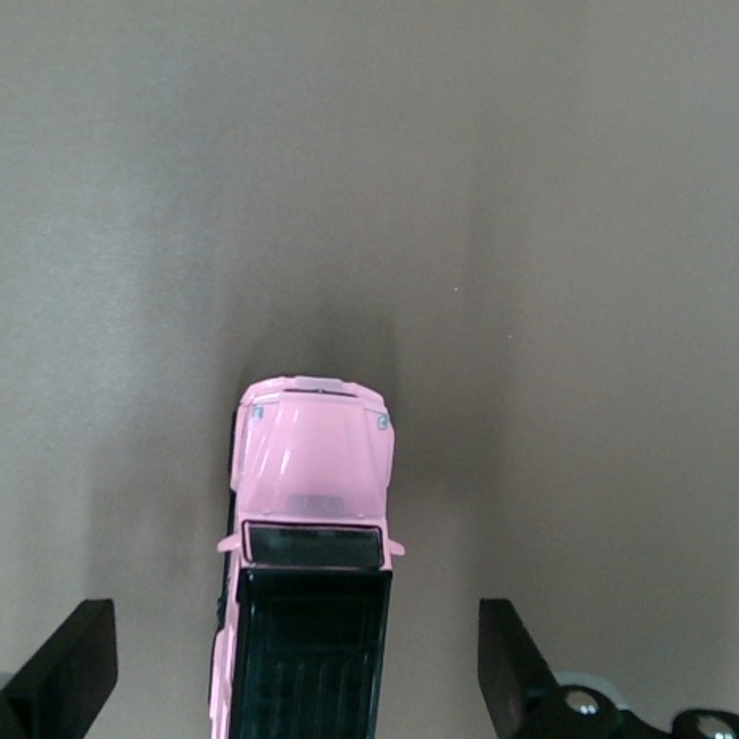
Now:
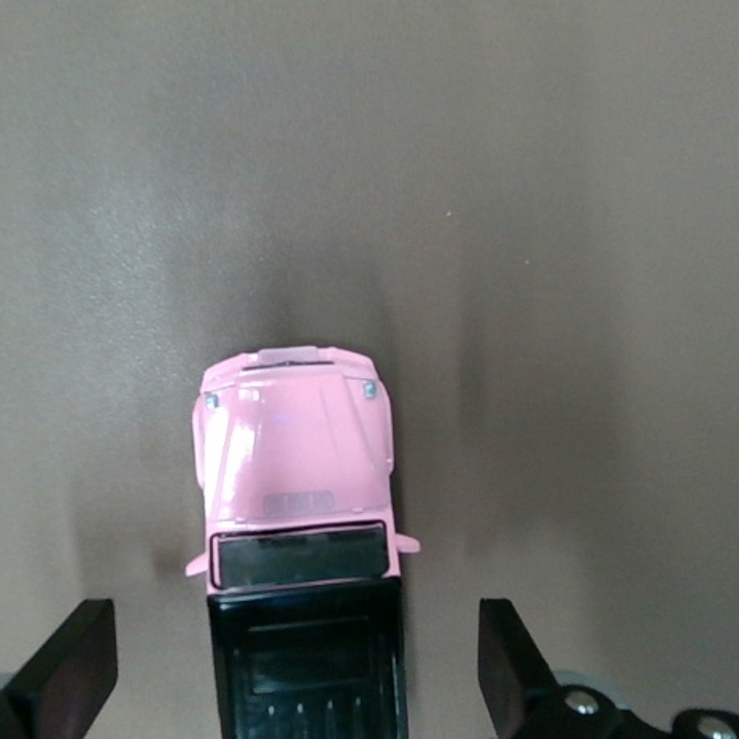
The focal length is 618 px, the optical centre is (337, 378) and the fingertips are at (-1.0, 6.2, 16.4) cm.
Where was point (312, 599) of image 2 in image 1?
[323, 580]
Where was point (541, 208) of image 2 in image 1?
[525, 296]
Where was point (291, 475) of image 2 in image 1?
[313, 481]
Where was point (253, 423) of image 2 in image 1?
[289, 436]
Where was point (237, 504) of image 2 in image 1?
[267, 498]
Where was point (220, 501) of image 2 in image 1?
[253, 494]
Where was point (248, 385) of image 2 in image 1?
[288, 404]
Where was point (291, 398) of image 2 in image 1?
[322, 420]
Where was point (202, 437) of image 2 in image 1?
[244, 441]
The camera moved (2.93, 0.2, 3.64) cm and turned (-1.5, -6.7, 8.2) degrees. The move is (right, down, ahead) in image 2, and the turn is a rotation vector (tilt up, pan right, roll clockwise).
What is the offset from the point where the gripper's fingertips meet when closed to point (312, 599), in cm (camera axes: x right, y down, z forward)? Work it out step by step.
Same point in image 1: (323, 580)
Lens distortion: small
Without the rotation = (323, 580) rotated by (1.5, 6.7, -8.2) degrees = (423, 558)
Shift in x = 423 - 312 = 111 px
Pixels from centre = 423 - 337 = 86 px
Depth = (focal length * move right - pixels from centre * move ahead) / shift = (618 * 2.93 - 86 * 3.64) / 111 = (1810.74 - 313.04) / 111 = 1497.7 / 111 = 13.5 cm
Right of the camera = (x - centre x) * depth / focal length = (312 - 337) * 13.5 / 618 = -0.5 cm
Down from the camera = (y - centre y) * depth / focal length = (599 - 378) * 13.5 / 618 = 4.8 cm
From the fingertips = (right, down, depth) - fingertips = (-0.5, 4.8, 13.5) - (-1.0, 6.2, 16.4) = (0.5, -1.4, -2.9) cm
Is that point where the fingertips would close? maybe
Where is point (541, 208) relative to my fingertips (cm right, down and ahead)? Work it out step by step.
Same point in image 1: (525, 296)
Lens distortion: small
Without the rotation = (525, 296) rotated by (1.5, 6.7, -8.2) degrees = (592, 243)
Shift in x = 592 - 541 = 51 px
Pixels from centre = 592 - 337 = 255 px
Depth = (focal length * move right - pixels from centre * move ahead) / shift = (618 * 2.93 - 255 * 3.64) / 51 = (1810.74 - 928.2) / 51 = 882.54 / 51 = 17.3 cm
Right of the camera = (x - centre x) * depth / focal length = (541 - 337) * 17.3 / 618 = 5.7 cm
Down from the camera = (y - centre y) * depth / focal length = (208 - 378) * 17.3 / 618 = -4.8 cm
From the fingertips = (right, down, depth) - fingertips = (5.7, -4.8, 17.3) - (-1.0, 6.2, 16.4) = (6.7, -11.0, 0.9) cm
Is that point where the fingertips would close? no
